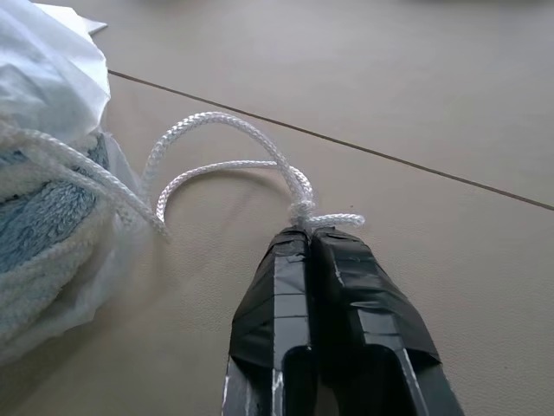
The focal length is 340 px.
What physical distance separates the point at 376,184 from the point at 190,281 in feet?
0.23

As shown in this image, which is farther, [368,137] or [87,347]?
[368,137]

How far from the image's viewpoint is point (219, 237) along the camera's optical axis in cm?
11.5

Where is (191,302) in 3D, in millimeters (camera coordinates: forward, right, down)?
(101, -24, 28)

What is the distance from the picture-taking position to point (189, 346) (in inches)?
3.65

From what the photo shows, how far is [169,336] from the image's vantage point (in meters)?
0.10

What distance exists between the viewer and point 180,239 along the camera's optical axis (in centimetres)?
11.5

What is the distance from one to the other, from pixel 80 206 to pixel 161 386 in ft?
0.17

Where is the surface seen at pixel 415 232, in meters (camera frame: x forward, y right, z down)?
(0.108, 0.046, 0.008)

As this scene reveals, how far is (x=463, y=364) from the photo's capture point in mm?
83

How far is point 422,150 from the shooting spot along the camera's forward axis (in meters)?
0.13

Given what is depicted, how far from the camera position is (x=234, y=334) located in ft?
0.20

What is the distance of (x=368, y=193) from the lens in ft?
0.39

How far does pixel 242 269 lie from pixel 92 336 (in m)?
0.05

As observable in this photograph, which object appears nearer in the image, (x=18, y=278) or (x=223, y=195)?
(x=18, y=278)

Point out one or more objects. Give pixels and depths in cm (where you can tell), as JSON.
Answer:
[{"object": "towel", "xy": [39, 217], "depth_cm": 9.0}, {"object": "white cord", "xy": [299, 209]}]
